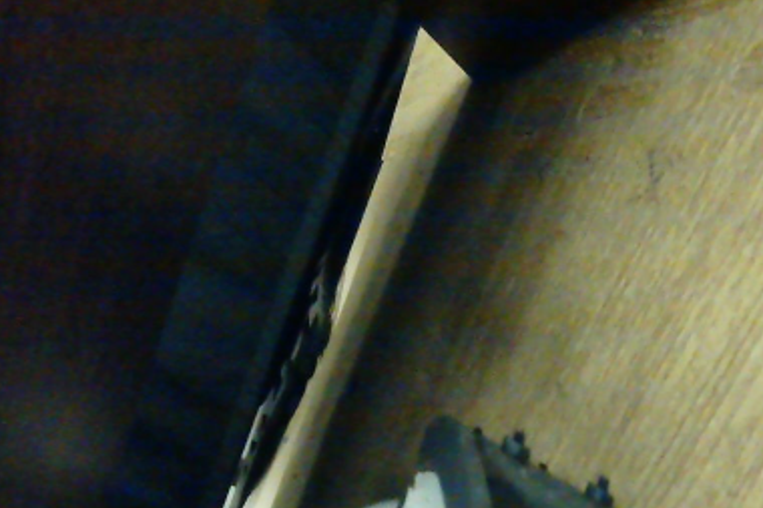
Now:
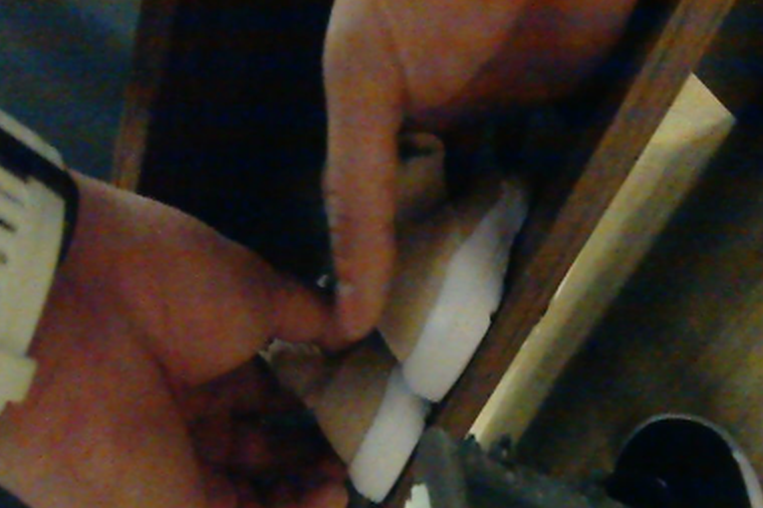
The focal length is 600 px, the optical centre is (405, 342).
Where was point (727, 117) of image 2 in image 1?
[463, 78]
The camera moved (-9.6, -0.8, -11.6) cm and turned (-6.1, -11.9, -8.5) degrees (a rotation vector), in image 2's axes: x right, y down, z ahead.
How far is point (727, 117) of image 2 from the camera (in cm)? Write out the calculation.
In image 1: (463, 78)
Lens distortion: small
Without the rotation = (463, 78) rotated by (6.1, 11.9, 8.5) degrees = (649, 4)
Shift in y = 4 - 117 = -113 px
Pixels from centre = 4 - 342 = -338 px
Depth = (focal length · move down - pixels from centre · move ahead) / shift = (600 · (-0.8) - (-338) · (-11.6)) / (-113) = (-480 - 3920.8) / (-113) = -4400.8 / (-113) = 38.9 cm
